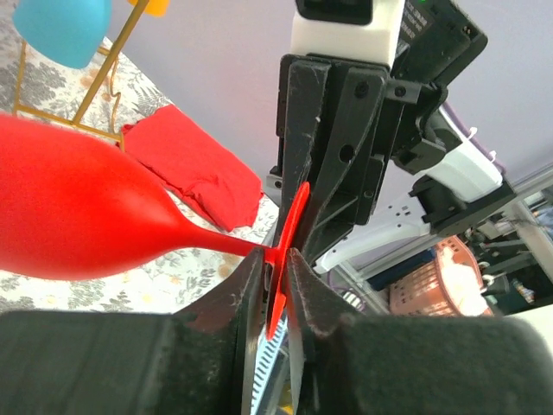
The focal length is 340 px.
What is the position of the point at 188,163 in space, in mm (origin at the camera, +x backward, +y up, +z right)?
(-680, 98, -181)

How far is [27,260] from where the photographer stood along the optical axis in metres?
0.142

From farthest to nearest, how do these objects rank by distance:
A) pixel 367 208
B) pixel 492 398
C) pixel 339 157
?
1. pixel 367 208
2. pixel 339 157
3. pixel 492 398

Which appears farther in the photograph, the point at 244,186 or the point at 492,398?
the point at 244,186

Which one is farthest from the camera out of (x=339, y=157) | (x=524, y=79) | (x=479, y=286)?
(x=479, y=286)

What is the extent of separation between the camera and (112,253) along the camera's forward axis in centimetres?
15.0

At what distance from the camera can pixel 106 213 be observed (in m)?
0.144

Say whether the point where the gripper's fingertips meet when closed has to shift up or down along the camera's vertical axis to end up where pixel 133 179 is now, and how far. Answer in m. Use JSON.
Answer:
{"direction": "up", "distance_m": 0.034}

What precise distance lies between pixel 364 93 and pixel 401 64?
0.093 metres

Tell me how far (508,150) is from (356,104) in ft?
2.251

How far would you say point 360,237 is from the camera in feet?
1.771

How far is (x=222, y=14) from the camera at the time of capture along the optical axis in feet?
2.348

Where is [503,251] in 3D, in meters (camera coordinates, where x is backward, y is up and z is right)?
(-1.309, -0.153, 0.887)

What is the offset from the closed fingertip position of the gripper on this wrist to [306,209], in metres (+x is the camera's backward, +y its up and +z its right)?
(-0.028, 0.020, 0.018)

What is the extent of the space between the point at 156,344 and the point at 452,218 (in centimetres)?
52.2

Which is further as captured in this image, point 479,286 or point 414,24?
point 479,286

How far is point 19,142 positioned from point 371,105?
158 millimetres

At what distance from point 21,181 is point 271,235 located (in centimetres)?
65.9

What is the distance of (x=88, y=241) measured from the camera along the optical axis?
0.473 feet

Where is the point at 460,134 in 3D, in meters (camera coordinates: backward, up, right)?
(-0.356, 0.083, 0.195)

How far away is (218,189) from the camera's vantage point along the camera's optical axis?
0.686 metres

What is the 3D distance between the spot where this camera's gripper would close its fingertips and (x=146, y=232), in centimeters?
5.7

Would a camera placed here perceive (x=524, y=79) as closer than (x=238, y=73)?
Yes

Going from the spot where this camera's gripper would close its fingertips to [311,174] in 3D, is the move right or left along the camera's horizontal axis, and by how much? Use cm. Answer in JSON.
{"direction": "right", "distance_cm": 2.2}

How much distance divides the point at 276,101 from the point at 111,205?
690 mm

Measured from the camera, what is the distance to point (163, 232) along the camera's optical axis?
156mm

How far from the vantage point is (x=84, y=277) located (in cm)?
15.6
